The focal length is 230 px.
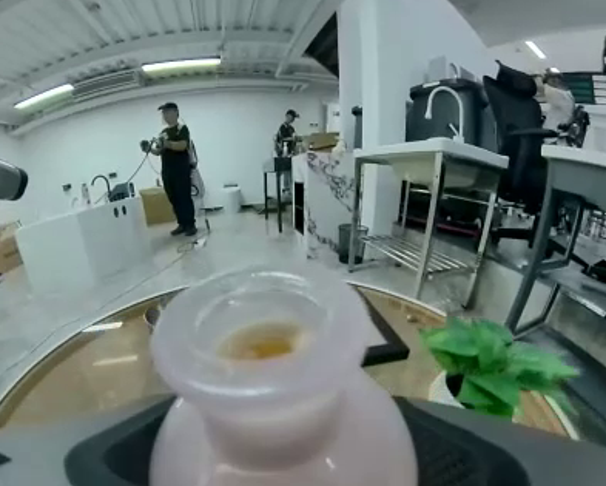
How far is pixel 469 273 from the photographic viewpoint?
1032 millimetres

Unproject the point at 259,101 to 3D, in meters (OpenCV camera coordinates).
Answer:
(-0.844, -2.936, 4.483)

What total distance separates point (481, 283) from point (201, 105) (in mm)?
5198

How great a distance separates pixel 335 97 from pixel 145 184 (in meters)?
4.416

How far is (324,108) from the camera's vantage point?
16.236 ft

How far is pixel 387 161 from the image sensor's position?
126.1 centimetres

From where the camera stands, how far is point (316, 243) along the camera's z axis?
70.78 inches

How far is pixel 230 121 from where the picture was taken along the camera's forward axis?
4.430 metres

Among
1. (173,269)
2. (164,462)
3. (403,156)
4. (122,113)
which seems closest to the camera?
(164,462)

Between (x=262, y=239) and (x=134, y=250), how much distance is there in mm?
1415

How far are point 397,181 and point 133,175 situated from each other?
4.625 m

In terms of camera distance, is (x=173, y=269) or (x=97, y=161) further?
(x=97, y=161)

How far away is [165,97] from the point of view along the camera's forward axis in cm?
391.3

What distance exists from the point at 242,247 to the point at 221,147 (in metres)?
3.232

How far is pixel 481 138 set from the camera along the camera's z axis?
1251 millimetres

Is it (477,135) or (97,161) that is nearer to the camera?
(477,135)

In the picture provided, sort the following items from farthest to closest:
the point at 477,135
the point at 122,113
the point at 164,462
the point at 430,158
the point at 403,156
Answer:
the point at 122,113 → the point at 477,135 → the point at 403,156 → the point at 430,158 → the point at 164,462

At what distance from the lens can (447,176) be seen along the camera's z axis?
91.8 cm

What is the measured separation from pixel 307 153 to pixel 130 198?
2105 millimetres

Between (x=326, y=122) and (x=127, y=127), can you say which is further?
(x=326, y=122)

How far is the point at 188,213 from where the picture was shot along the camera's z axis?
9.125 feet

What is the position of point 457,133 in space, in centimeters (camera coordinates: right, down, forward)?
(77.9, -58.2, 104.9)

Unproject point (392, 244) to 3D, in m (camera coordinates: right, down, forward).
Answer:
(0.623, -0.001, 1.579)
